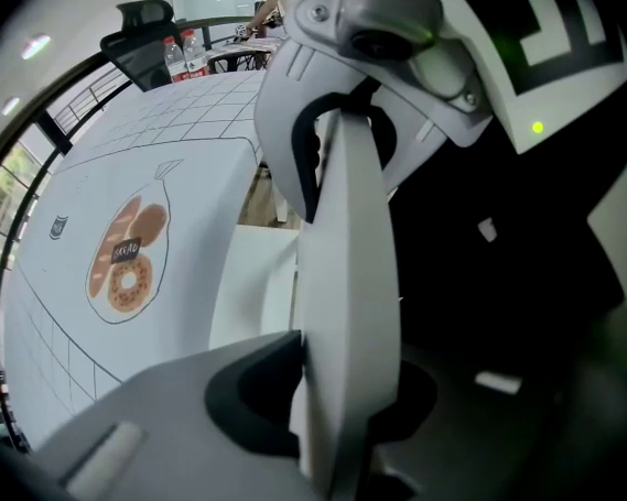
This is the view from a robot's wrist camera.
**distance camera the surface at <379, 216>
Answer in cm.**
Relative to the camera, the surface at <379, 216> sits at a depth of 5.2 cm.

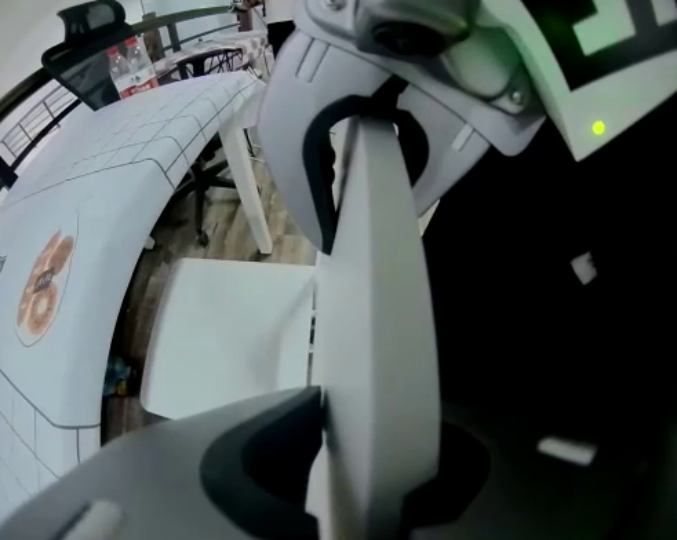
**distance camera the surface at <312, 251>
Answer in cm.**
Relative to the camera, the surface at <312, 251> sits at a depth of 100.1 cm.

